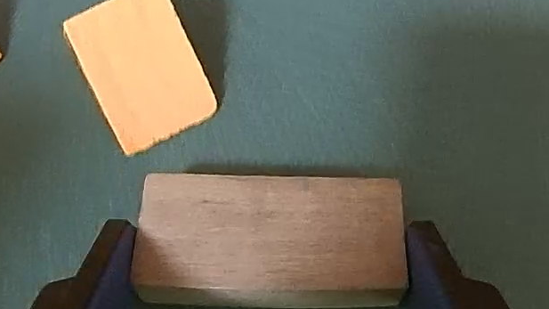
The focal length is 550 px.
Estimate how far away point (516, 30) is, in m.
0.175
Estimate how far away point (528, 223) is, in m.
0.130
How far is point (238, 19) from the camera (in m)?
0.181
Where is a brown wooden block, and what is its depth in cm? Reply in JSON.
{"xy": [262, 241], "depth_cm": 11.5}
